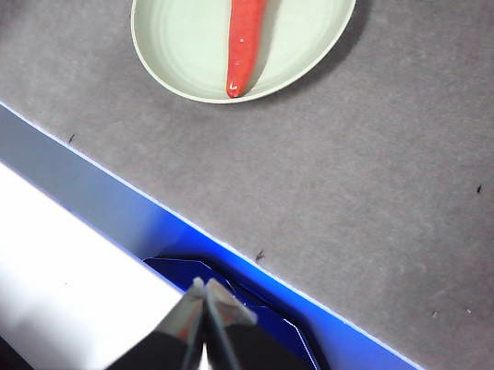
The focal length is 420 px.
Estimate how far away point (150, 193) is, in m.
0.370
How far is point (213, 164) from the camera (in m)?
0.360
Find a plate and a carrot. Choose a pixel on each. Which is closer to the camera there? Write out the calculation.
Plate: pixel (178, 29), depth ~ 39.8 cm
Carrot: pixel (240, 25), depth ~ 35.1 cm
Depths: 35.1 < 39.8
Closer: carrot
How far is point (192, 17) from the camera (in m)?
0.397
